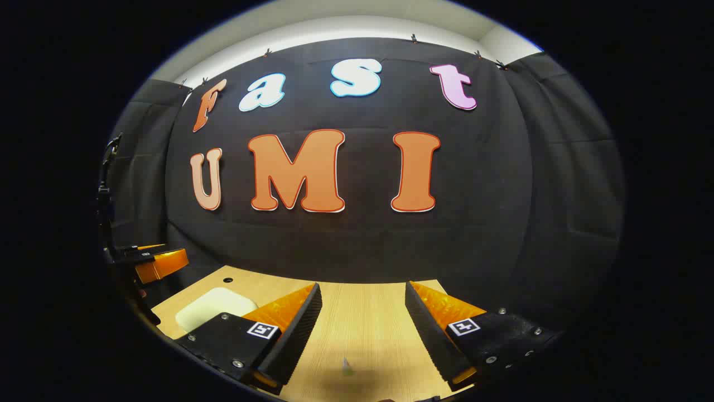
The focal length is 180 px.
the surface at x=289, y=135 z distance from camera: 54.6 cm
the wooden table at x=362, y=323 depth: 45.9 cm
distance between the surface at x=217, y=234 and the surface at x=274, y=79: 83.9 cm
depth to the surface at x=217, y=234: 67.3 cm
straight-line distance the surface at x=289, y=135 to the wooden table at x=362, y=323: 74.9 cm
